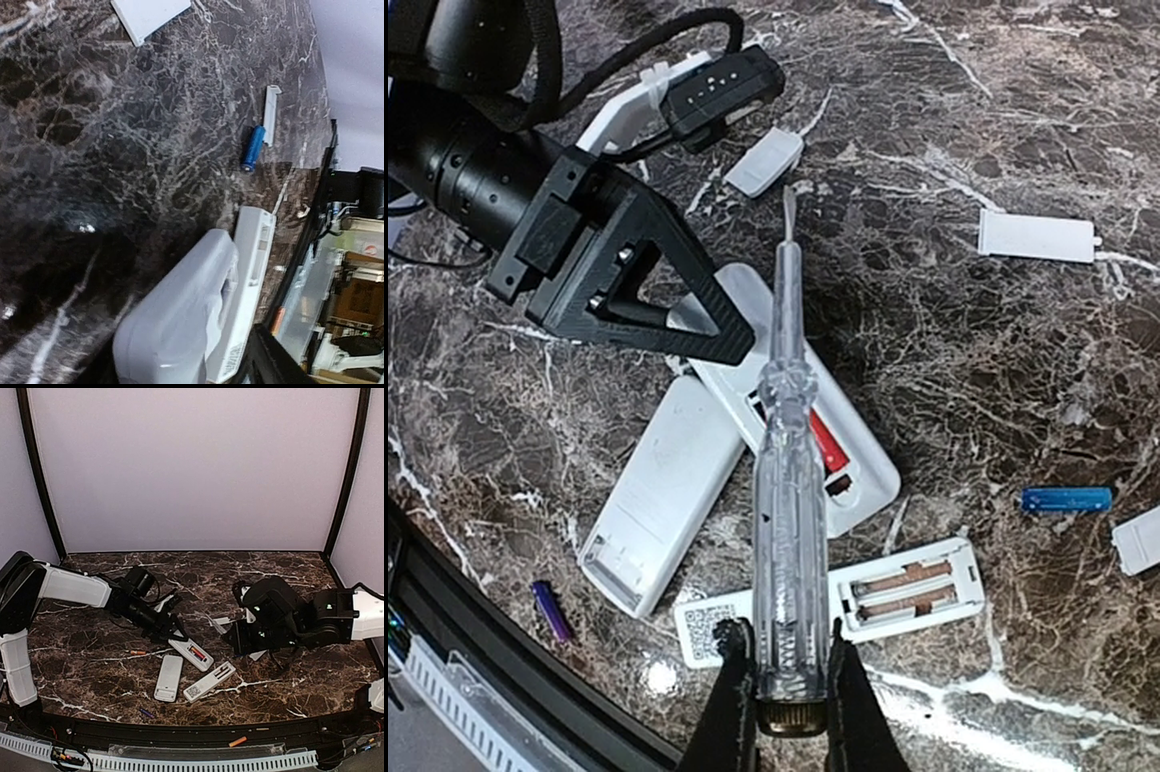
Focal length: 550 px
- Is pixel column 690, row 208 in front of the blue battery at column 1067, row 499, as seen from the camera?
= Nope
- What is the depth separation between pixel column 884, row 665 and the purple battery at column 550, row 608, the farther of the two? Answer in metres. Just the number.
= 0.069
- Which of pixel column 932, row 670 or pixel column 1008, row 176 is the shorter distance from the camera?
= pixel column 932, row 670
